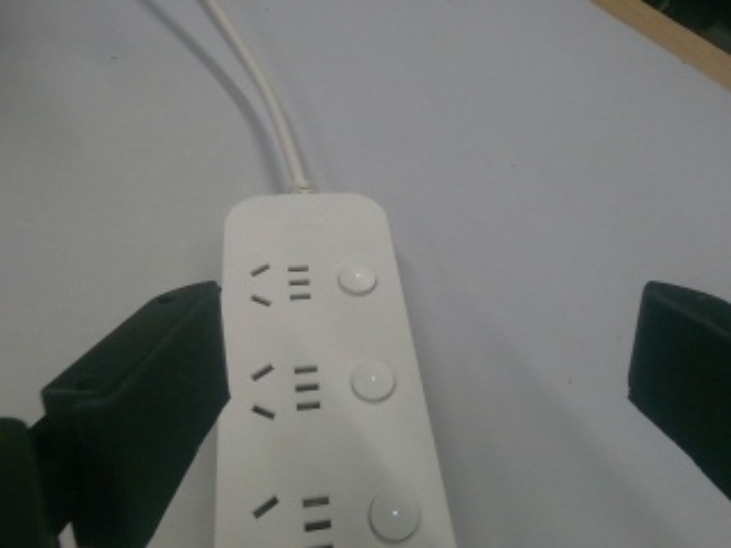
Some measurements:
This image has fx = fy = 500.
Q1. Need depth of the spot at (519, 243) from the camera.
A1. 25.6 centimetres

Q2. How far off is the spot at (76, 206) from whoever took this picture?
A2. 23.7 centimetres

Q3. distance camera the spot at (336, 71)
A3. 32.6 centimetres

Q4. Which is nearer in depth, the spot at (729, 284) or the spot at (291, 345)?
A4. the spot at (291, 345)

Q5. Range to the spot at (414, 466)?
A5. 15.2 centimetres

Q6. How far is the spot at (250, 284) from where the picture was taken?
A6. 18.5 centimetres

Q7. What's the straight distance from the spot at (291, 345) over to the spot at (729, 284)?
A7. 23.2 centimetres

